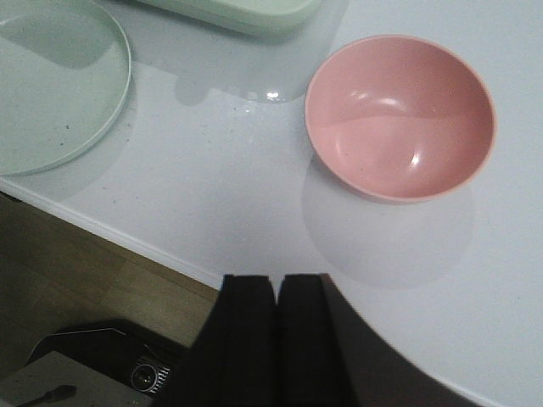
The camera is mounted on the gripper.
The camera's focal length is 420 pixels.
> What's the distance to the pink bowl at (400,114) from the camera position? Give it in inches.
13.9 in.
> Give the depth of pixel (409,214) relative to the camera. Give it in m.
0.337 m.
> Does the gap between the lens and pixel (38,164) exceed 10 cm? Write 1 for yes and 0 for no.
1
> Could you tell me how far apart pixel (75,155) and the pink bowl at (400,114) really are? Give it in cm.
27.0 cm.
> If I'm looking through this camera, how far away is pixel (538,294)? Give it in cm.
31.3 cm.
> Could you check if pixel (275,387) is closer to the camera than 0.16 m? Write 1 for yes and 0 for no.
1
